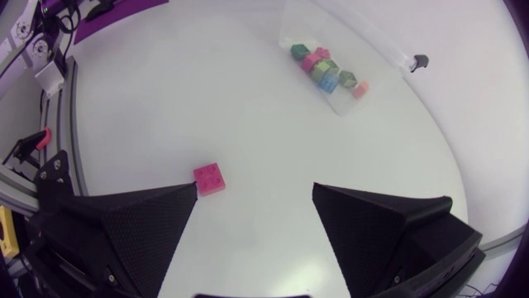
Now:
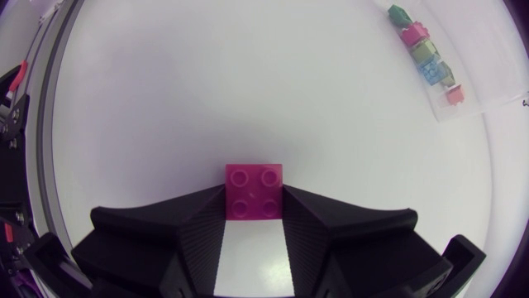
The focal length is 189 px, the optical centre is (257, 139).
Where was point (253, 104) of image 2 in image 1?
[203, 140]
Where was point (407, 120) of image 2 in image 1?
[305, 124]
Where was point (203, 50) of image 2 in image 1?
[173, 118]
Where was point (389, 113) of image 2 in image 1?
[287, 125]
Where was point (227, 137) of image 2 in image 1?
[193, 158]
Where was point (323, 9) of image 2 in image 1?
[238, 72]
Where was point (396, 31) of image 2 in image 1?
[297, 64]
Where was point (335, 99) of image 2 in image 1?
[247, 127]
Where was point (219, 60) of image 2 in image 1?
[182, 122]
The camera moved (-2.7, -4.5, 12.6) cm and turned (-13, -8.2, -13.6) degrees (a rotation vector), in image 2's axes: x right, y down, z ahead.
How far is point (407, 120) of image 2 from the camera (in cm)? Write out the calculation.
In image 1: (305, 124)
Lens distortion: too large to triangulate
Depth by eye: about 15.1 cm
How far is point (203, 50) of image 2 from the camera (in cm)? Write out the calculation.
In image 1: (173, 118)
Lens distortion: too large to triangulate
Depth by eye: about 13.4 cm
